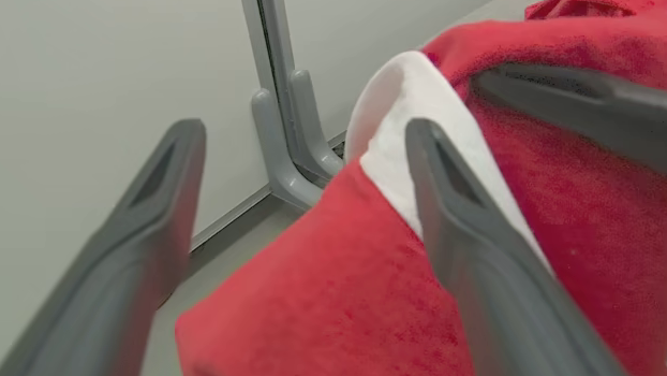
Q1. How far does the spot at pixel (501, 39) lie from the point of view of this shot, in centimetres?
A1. 12.1

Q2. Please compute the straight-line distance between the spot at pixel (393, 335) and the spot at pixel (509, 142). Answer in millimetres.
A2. 51

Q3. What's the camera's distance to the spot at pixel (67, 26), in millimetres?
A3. 544

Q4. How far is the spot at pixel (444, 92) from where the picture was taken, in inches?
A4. 4.7

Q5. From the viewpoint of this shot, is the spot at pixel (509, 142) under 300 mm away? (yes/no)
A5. Yes

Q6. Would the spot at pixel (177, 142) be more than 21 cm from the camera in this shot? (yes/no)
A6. No

